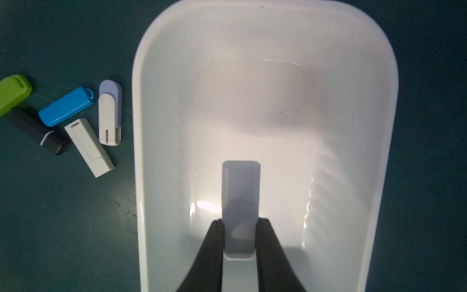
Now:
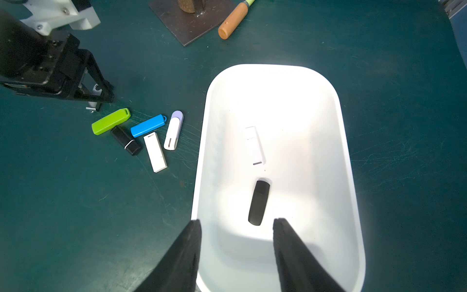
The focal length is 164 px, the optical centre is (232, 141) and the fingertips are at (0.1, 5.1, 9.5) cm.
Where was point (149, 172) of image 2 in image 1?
[90, 177]
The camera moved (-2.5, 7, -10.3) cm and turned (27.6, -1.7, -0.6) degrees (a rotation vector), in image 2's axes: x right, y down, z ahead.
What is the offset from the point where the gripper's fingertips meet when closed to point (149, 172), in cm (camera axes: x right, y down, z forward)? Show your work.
Match in image 1: (90, 177)
Lens distortion: small
Without the rotation = (90, 177) rotated by (-27.6, 1.7, 0.6) degrees = (61, 274)
Parallax in y = 274 − 172 = 102 px
Pixels from centre = 274 − 141 = 133 px
Depth = (focal length × move down − pixels from centre × move ahead) / parallax = (164 × 7 − 133 × (-10.3)) / 102 = (1148 − (-1369.9)) / 102 = 2517.9 / 102 = 24.7 cm
Right of the camera ≈ -12.4 cm
Down from the camera ≈ 4.4 cm
Offset = (right, down, depth) − fingertips = (-12.4, 4.4, 24.7) − (0.1, 5.1, 9.5) = (-12.5, -0.7, 15.2) cm
If I closed now, would that point be between the fingertips? no
